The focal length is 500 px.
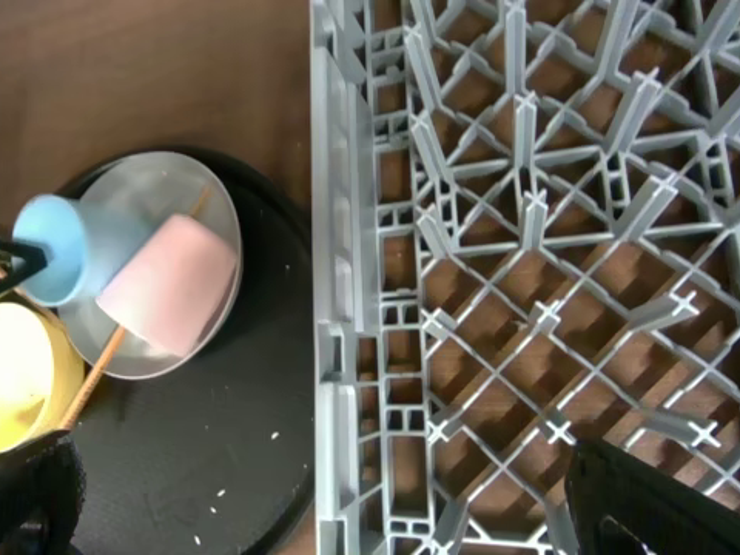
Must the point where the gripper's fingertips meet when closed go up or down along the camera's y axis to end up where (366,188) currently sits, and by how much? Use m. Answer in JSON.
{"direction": "up", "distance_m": 0.093}

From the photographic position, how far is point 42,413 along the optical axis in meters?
0.358

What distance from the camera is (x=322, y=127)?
27.9cm

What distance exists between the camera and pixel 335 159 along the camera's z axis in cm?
28.8

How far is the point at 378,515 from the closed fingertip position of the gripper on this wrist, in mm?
256

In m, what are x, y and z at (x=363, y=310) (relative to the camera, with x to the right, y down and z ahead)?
(-0.005, 0.020, 0.302)

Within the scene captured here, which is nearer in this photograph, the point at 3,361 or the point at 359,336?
the point at 359,336

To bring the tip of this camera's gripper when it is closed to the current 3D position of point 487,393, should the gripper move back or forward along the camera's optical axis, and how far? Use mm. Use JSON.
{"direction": "forward", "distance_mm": 230}

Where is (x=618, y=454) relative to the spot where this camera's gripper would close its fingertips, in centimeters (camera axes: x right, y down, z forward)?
(5.1, -0.5, -0.7)

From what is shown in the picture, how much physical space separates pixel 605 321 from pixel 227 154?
29.1 centimetres

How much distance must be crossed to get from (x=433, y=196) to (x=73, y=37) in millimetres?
433

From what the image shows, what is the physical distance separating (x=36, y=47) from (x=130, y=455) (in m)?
0.449

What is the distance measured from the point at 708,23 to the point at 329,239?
0.251m

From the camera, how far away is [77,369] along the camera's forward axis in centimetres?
38.6

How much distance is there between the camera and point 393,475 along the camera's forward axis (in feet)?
1.082

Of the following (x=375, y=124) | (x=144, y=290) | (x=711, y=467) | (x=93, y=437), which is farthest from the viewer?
(x=93, y=437)

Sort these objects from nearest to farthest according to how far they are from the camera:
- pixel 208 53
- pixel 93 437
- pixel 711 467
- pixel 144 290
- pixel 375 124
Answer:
pixel 711 467, pixel 144 290, pixel 375 124, pixel 93 437, pixel 208 53

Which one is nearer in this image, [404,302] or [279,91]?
[404,302]

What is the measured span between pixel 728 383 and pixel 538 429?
0.322 ft

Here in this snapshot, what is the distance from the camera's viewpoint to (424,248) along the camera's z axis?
1.134 feet

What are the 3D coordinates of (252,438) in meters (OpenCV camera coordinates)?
(-0.087, 0.118, 0.361)

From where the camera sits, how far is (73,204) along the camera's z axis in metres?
0.333

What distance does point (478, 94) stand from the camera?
0.356 metres

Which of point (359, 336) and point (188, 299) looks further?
point (188, 299)

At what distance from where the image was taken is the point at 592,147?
32.2 centimetres

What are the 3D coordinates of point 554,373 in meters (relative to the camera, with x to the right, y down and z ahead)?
(0.112, 0.059, 0.318)

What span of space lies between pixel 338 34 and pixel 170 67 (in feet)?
0.728
